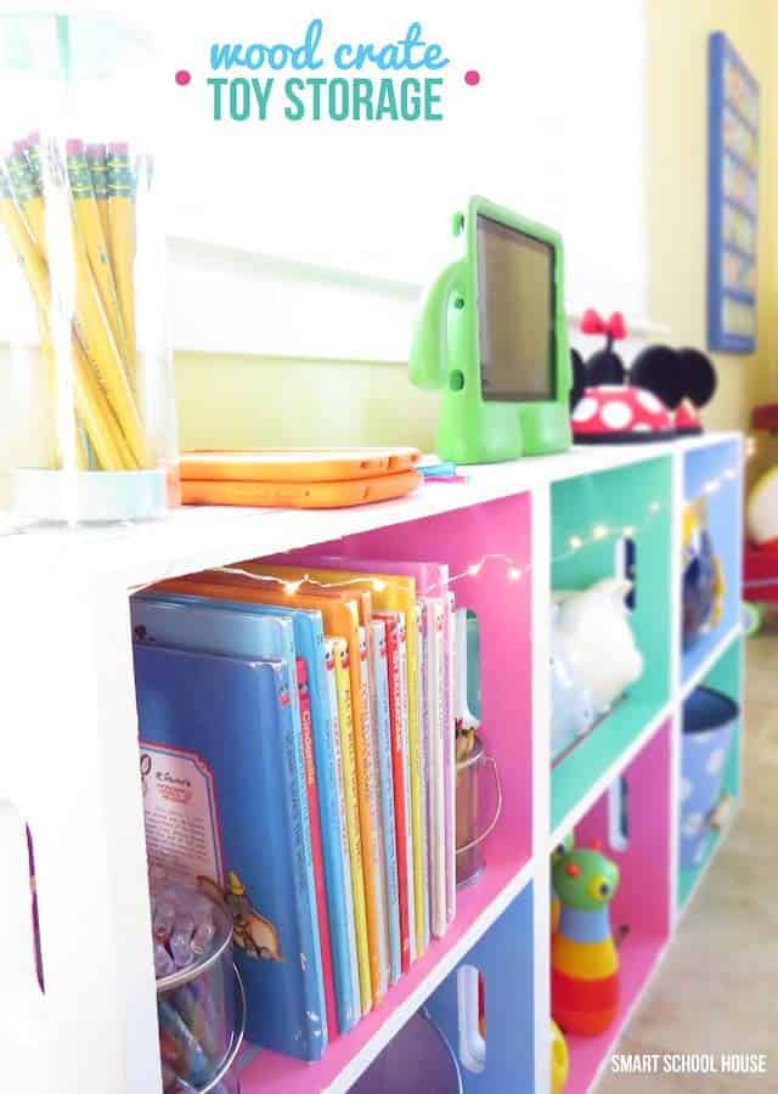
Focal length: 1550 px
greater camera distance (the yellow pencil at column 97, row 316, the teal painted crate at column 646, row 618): teal painted crate
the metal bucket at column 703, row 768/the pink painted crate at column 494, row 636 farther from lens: metal bucket
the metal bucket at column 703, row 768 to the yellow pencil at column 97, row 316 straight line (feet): 3
